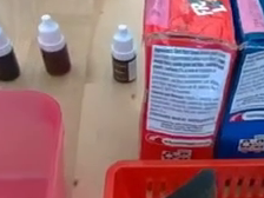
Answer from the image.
The surface at 54,130: how much farther than the surface at 199,174?
A. 1.5 inches
B. 5.3 inches
C. 2.9 inches
Answer: B.
What depth would a depth sensor at the camera report for the surface at 94,47?
A. 13.8 inches
B. 26.8 inches
Answer: A.
If I'm looking through this camera, how far away is the surface at 223,8?
A. 15.4 inches
B. 7.2 inches
Answer: B.
What distance is there between the surface at 186,118 and the surface at 94,47?
A. 2.6 inches
B. 6.9 inches
C. 11.2 inches
D. 4.2 inches
Answer: B.
Tell me the distance between the surface at 199,174 and the surface at 161,51.
A. 0.4 inches
B. 1.6 inches
C. 0.7 inches
D. 3.3 inches
Answer: D.
Say how far the surface at 223,8 is from the surface at 177,107.
A. 1.0 inches
B. 2.1 inches
Answer: B.
